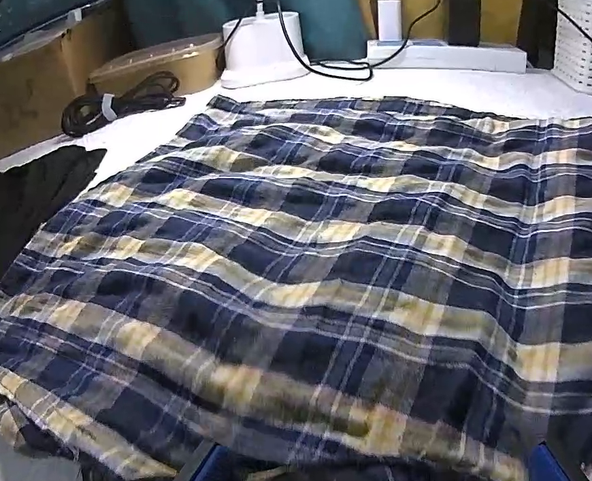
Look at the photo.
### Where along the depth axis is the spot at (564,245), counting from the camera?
14.9 cm

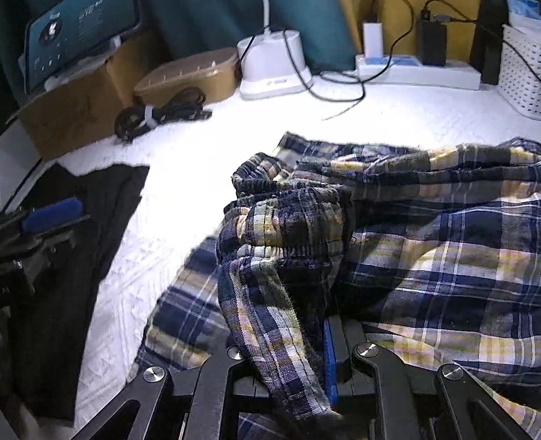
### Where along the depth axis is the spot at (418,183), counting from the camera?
11.5 cm

